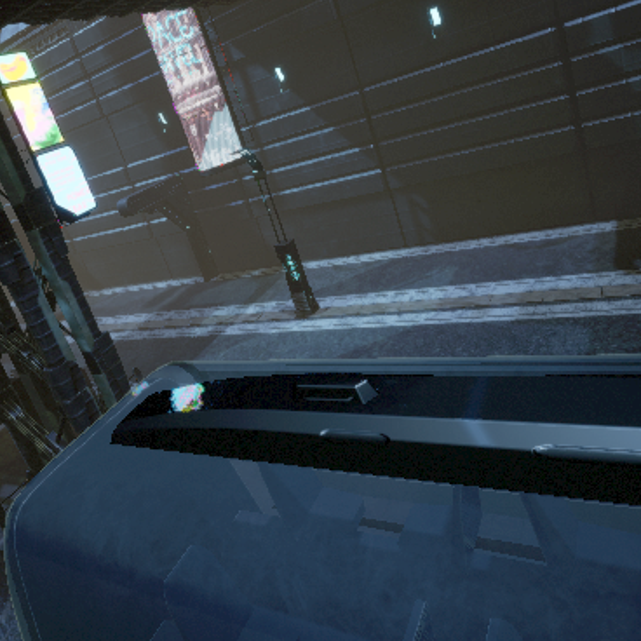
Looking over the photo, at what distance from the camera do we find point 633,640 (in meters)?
3.82

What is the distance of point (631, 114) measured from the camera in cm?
1589

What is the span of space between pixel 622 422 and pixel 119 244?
27.3 metres

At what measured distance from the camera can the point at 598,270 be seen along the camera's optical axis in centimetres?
1511

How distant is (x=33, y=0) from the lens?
9767 millimetres

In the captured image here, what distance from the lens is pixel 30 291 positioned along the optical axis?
30.0ft

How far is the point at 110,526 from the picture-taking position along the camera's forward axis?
186 inches

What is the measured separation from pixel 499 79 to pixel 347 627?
1629 centimetres

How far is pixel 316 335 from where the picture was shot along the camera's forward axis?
16506mm

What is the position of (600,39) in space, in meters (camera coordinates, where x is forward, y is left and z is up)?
(15.18, -7.44, 7.66)

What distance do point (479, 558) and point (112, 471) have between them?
9.70 ft

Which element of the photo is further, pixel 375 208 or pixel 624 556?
pixel 375 208

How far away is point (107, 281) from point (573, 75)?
23315 millimetres

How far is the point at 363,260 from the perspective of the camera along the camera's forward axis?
21.1m

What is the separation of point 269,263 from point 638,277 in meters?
13.8

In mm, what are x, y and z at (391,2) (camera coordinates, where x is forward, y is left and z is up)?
(16718, -2175, 9998)

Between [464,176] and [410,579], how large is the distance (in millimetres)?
16238

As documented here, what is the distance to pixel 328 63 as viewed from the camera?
18425 mm

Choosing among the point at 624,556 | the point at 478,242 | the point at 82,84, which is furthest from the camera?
the point at 82,84

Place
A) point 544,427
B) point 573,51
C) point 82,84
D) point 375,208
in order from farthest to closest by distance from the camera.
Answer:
point 82,84 → point 375,208 → point 573,51 → point 544,427

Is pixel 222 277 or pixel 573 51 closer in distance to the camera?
pixel 573 51

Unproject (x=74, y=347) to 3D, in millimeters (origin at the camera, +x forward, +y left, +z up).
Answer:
(22030, 10137, -1034)

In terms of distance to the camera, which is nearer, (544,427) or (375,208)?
(544,427)
